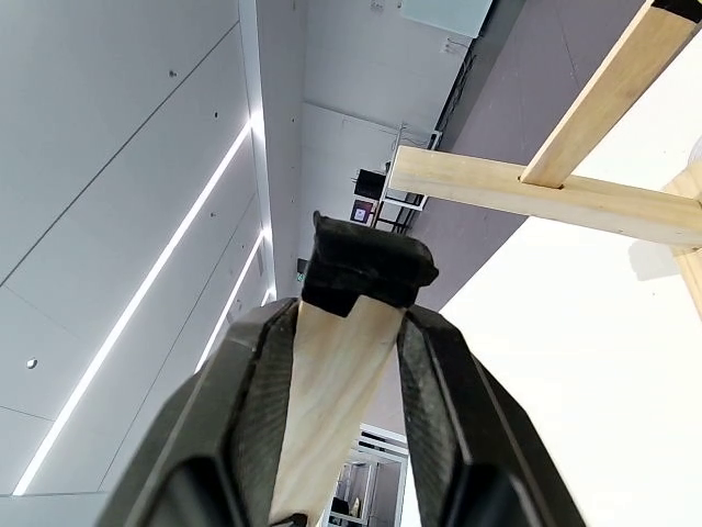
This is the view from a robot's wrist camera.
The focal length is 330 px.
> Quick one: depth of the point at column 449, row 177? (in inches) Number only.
8.6
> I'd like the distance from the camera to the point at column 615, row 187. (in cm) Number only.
21.8
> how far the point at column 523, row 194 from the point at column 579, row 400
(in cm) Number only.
20.0
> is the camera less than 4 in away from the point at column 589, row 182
Nope.
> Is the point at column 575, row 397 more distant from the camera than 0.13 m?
Yep.
